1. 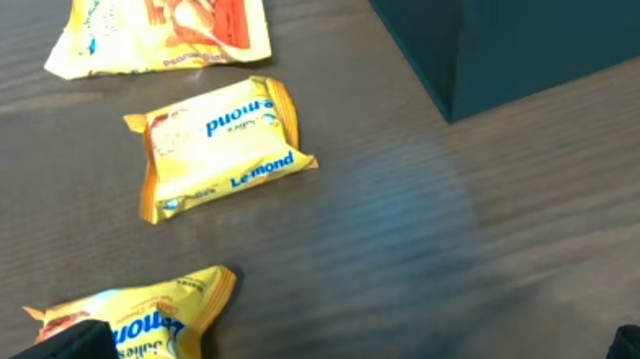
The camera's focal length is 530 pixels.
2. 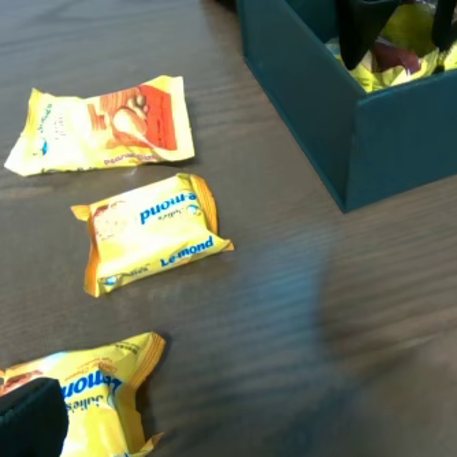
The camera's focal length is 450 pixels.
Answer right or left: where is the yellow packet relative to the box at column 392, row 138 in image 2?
left
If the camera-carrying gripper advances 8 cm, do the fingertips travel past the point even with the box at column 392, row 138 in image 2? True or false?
false
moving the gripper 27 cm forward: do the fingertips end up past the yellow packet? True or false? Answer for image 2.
true
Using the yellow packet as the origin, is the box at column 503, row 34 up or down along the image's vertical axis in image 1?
up
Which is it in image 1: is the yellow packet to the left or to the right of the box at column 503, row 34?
left
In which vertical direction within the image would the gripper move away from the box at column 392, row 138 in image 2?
down
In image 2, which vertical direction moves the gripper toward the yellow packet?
up
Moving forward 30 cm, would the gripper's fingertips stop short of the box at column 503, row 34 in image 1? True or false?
false
